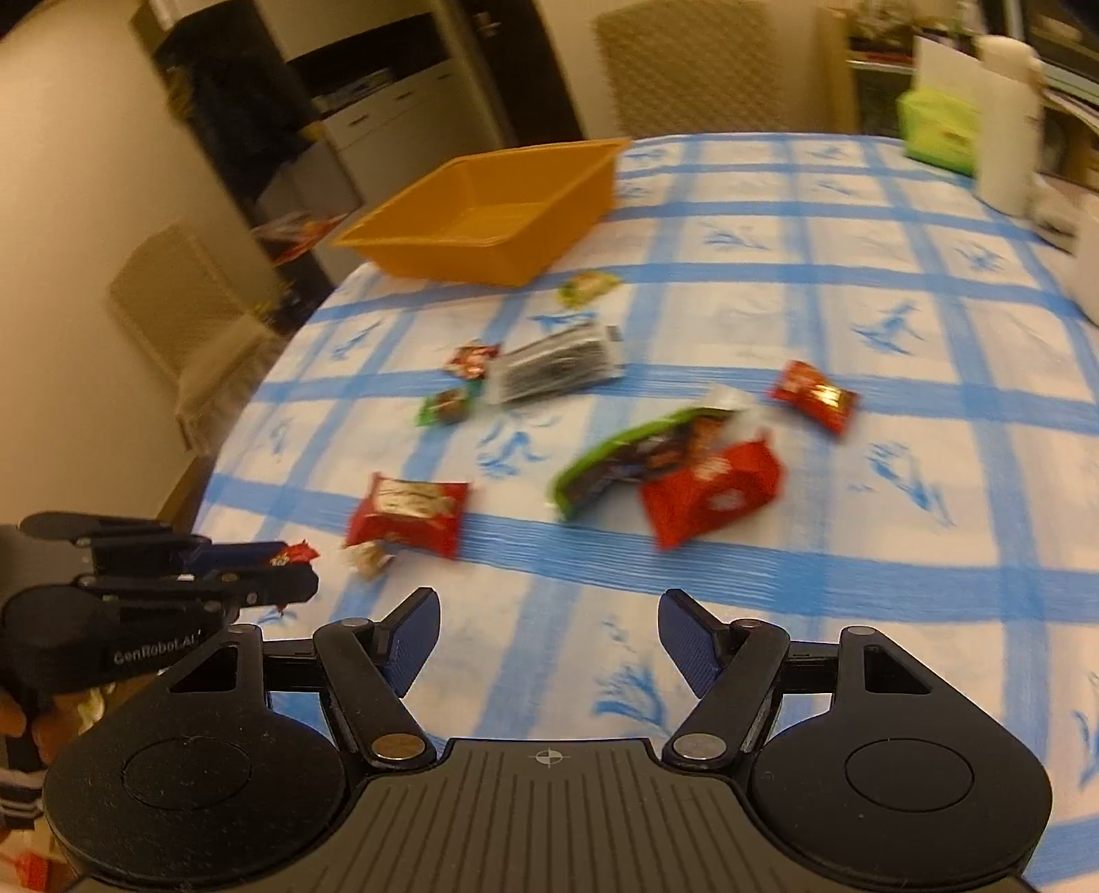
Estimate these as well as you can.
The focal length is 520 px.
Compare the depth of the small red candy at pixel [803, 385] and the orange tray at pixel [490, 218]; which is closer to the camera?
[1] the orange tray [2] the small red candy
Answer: [2]
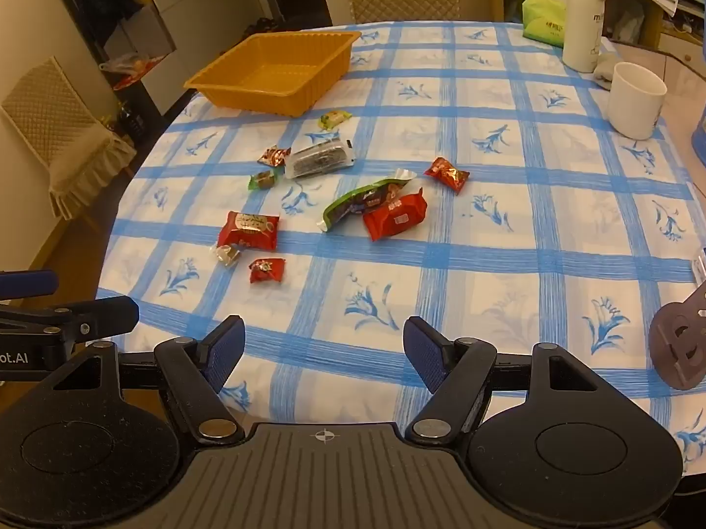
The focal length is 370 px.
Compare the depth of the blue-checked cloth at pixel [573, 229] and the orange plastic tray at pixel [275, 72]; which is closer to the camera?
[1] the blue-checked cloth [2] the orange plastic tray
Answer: [1]
